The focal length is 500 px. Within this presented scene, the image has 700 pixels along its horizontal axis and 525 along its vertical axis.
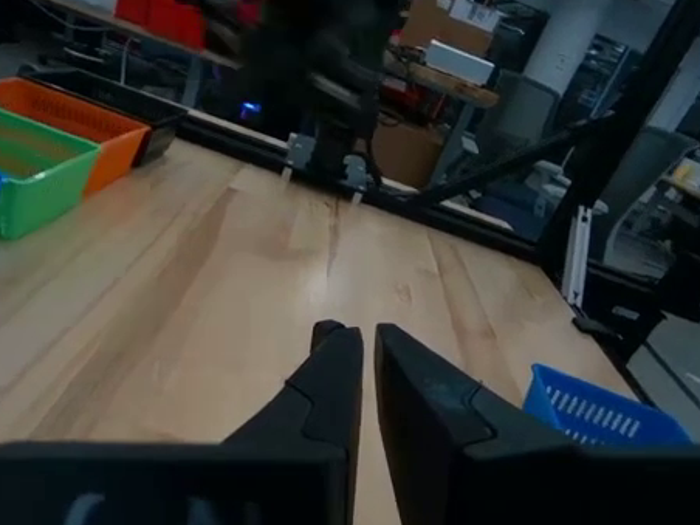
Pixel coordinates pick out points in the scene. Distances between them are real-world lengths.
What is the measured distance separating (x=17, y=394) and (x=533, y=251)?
0.727m

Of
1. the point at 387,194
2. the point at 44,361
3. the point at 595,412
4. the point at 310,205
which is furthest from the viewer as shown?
the point at 387,194

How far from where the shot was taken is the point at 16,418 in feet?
0.820

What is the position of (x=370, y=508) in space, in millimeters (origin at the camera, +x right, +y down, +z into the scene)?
(12, 143, 291)

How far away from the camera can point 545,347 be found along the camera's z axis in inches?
22.22

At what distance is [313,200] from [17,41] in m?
4.009

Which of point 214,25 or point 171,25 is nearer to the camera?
point 214,25

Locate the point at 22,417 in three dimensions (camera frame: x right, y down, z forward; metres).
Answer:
(-0.171, 0.081, 0.252)

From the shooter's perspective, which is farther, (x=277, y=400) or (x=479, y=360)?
(x=479, y=360)

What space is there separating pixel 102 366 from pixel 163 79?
3292 millimetres

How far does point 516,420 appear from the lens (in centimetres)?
6.6

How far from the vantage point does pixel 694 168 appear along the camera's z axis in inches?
160.08

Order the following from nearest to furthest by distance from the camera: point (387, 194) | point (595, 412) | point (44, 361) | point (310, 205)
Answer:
point (44, 361), point (595, 412), point (310, 205), point (387, 194)

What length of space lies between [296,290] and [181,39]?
199.4cm

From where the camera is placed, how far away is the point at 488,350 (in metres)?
0.509

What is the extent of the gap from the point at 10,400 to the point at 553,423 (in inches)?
12.67

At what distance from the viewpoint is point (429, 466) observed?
2.81 inches

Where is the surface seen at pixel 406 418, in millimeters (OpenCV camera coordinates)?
(9, 25, 81)

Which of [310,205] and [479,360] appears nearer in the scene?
[479,360]

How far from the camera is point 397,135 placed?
8.442 ft

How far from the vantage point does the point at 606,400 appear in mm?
383

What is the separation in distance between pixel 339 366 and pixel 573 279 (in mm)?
729

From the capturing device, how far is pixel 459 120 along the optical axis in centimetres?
249.0
